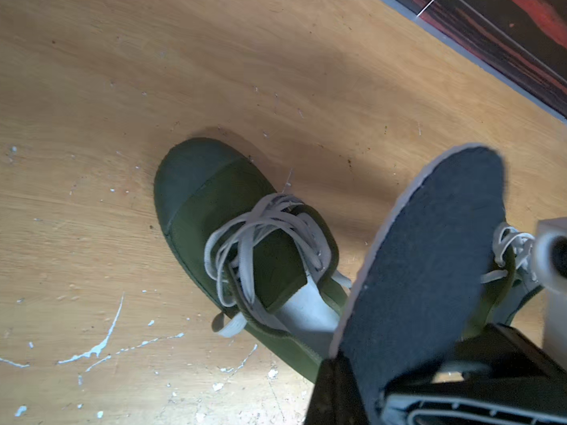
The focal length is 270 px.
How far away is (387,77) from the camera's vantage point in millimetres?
361

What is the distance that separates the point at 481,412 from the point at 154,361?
24.1 cm

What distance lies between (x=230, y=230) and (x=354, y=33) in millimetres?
307

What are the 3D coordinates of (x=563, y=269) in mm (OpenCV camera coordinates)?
(118, 23, 95)

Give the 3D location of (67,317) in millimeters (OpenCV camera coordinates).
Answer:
(-161, 75, 233)

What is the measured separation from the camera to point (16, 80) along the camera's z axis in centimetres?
24.3

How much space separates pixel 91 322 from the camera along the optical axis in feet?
0.775

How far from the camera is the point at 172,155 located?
0.238 metres

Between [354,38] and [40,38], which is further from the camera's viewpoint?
[354,38]

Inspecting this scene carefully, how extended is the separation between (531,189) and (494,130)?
14.2cm

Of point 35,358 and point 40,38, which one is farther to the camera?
point 40,38

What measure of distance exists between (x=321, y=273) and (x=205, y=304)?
0.396ft

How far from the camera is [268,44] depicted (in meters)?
0.311

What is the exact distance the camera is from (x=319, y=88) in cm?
32.5

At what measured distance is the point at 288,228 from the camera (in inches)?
7.87

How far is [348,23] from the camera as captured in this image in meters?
0.350

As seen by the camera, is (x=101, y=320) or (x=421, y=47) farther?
(x=421, y=47)

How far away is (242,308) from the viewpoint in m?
0.188

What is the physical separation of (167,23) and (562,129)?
781 mm

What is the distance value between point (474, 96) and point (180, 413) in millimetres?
573

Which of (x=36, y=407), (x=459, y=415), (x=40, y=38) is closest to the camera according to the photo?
(x=459, y=415)

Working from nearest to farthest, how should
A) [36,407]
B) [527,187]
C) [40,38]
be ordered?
[36,407]
[40,38]
[527,187]

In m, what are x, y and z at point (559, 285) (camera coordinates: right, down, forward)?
(0.117, 0.029, 0.095)
